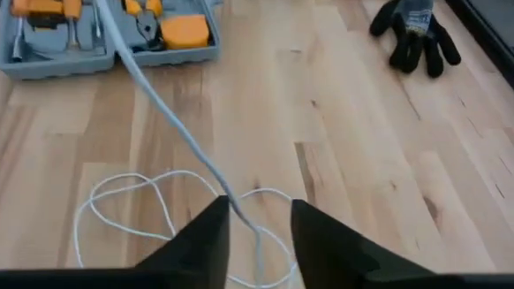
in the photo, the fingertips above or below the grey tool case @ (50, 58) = Below.
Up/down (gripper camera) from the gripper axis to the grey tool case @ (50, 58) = Up.
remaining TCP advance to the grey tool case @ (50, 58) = 23.9 cm.
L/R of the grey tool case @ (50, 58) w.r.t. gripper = Left.
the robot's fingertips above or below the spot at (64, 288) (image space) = Above.
